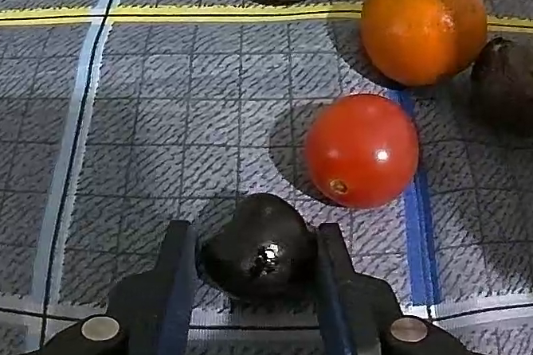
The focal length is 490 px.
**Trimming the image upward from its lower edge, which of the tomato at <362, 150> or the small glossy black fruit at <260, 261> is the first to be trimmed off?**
the small glossy black fruit

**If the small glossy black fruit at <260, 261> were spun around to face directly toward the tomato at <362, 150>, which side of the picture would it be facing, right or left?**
right

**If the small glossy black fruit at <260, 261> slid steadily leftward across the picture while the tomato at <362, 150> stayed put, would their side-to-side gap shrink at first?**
no

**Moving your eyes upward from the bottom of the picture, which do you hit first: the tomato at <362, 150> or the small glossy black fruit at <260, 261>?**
the small glossy black fruit

